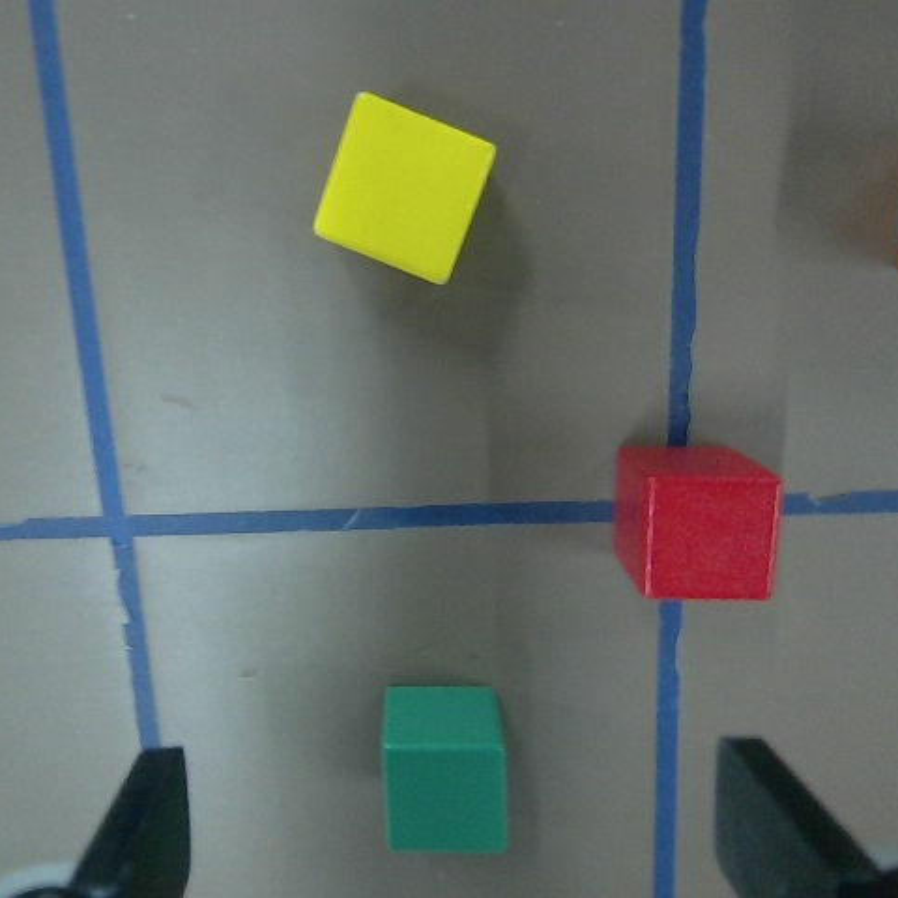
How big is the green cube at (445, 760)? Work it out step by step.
Actual size ≈ 6.6 cm
Opposite edges: (445, 687), (445, 852)
Size in pixels = 852 - 687 = 165 px
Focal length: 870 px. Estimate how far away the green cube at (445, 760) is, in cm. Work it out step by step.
Depth = focal length × actual size / size in pixels = 870 × 6.6 / 165 = 34.8 cm
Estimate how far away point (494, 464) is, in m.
0.368
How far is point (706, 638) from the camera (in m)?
0.383
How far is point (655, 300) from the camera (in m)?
0.348
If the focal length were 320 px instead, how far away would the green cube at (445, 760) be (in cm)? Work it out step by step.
Depth = focal length × actual size / size in pixels = 320 × 6.6 / 165 = 12.8 cm
